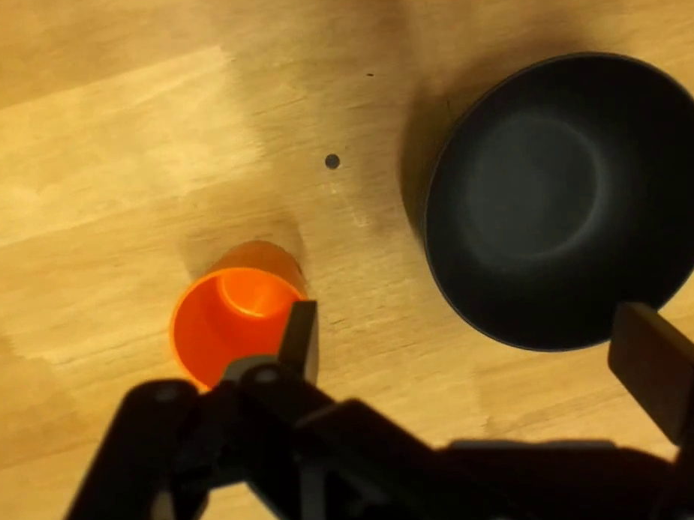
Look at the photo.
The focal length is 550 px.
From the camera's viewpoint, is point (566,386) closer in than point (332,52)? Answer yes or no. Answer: No
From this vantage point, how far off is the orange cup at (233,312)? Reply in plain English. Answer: About 0.368 m.
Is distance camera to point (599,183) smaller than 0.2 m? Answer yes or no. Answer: No
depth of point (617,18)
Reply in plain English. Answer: Somewhere near 0.331 m.
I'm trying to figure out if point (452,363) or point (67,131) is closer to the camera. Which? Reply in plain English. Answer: Should be point (67,131).
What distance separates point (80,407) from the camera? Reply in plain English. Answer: Roughly 0.396 m from the viewpoint.
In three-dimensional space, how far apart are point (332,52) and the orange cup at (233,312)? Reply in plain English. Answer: 0.177 m
